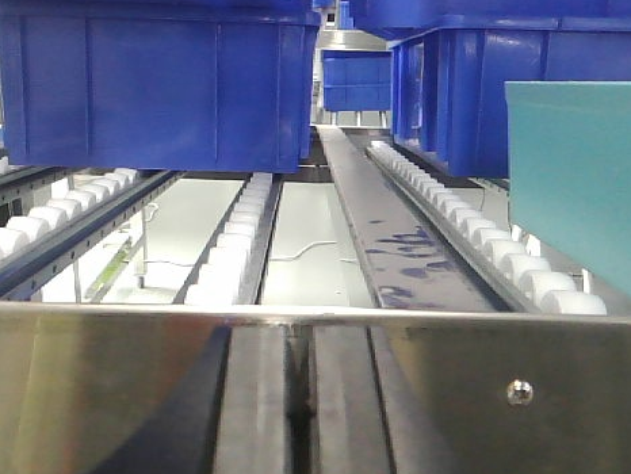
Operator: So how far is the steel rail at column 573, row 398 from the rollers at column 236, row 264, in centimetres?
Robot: The straight-line distance between the steel rail at column 573, row 398 and the rollers at column 236, row 264 is 22.4 centimeters.
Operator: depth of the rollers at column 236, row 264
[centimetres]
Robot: Measured from the camera, the rollers at column 236, row 264 is 40.8 centimeters away.
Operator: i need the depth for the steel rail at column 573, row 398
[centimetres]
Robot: The steel rail at column 573, row 398 has a depth from the camera of 23.0 centimeters.
